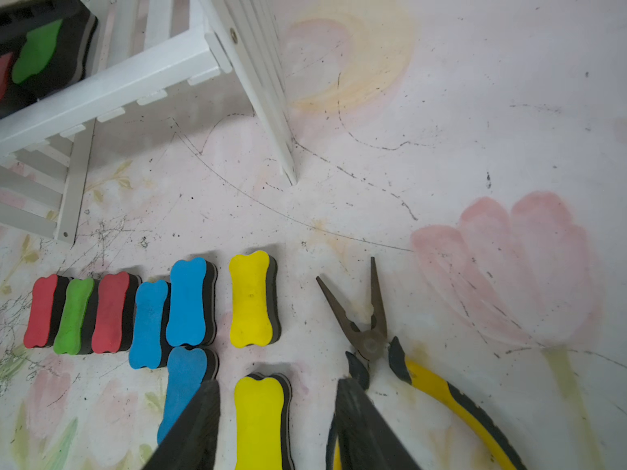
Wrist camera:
Prompt: What lateral offset do the fingertips have to make up to be aligned with the blue eraser located at column 149, row 351?
Response: 11.0 cm left.

Prompt: Is the tool tip left of the green eraser located at column 79, row 315?
Response: No.

Prompt: Along the gripper's forward direction, how far do the fingertips have left to the yellow eraser located at column 263, row 468?
Response: 3.7 cm.

Prompt: Left or right of the gripper: the pliers?
Response: Right.

